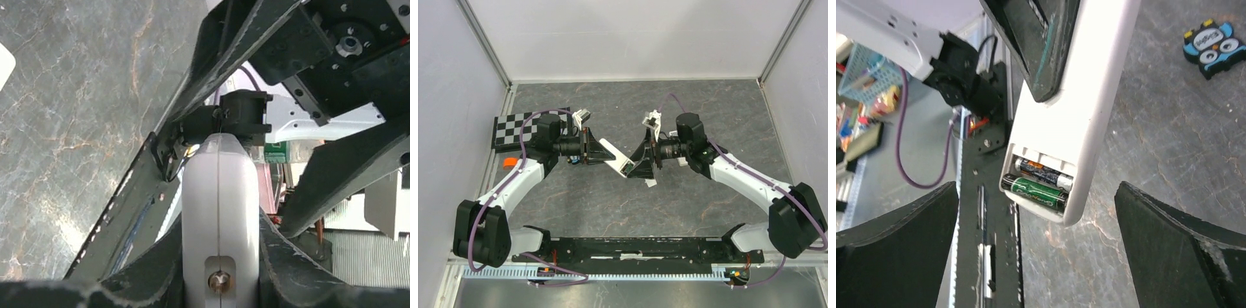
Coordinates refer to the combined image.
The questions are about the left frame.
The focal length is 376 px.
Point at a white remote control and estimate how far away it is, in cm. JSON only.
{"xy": [219, 209], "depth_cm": 7.7}
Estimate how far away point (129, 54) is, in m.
0.476
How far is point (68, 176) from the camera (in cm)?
37.3
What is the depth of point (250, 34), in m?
0.173
